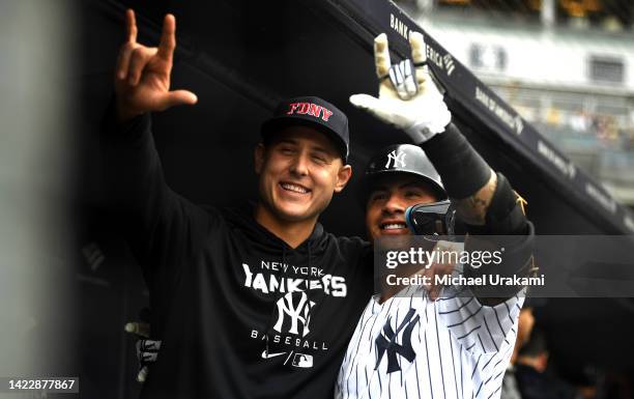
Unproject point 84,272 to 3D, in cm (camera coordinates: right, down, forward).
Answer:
(-65, 20, 256)

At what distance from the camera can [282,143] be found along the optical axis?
2.55 m

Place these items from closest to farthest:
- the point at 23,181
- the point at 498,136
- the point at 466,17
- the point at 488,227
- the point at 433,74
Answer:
the point at 23,181
the point at 488,227
the point at 433,74
the point at 498,136
the point at 466,17

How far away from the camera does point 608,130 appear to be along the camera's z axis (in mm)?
15953

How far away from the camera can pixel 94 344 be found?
2557 mm

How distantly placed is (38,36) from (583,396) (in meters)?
5.39

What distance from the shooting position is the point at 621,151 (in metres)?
15.0

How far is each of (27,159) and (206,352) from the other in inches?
29.4

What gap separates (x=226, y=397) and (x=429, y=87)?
894 mm

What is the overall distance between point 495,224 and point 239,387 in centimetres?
75

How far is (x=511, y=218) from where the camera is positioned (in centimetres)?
222

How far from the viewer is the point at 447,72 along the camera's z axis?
308cm

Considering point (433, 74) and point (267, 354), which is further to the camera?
point (433, 74)

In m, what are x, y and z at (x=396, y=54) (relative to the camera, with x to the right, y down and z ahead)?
(0.23, -0.43, 2.73)

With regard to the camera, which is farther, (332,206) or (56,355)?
(332,206)

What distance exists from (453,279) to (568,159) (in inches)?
71.8

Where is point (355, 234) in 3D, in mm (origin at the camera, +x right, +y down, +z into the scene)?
(134, 122, 3184)

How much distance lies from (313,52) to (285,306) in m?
0.81

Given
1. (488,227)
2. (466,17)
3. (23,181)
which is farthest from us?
(466,17)

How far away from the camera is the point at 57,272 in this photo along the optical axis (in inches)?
81.6

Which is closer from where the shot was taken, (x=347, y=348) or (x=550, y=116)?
(x=347, y=348)

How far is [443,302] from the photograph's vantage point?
2428 millimetres

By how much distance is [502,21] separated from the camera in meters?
21.8
